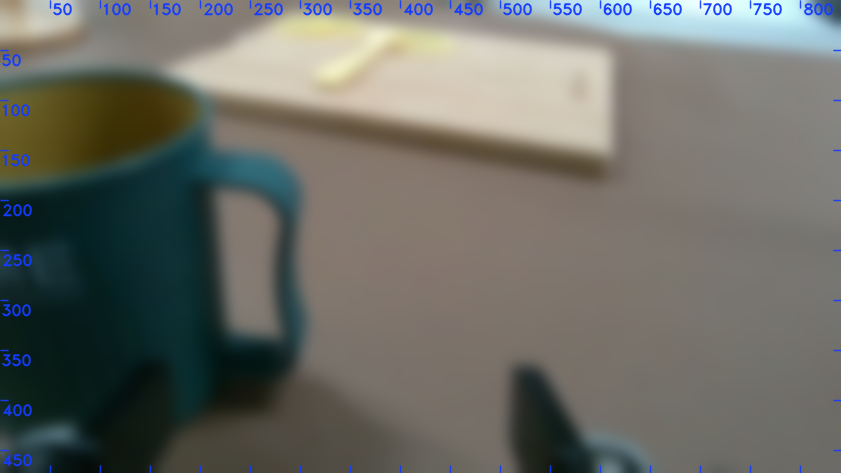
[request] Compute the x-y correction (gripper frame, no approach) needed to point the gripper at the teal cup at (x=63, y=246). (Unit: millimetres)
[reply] 63 mm left and 49 mm up
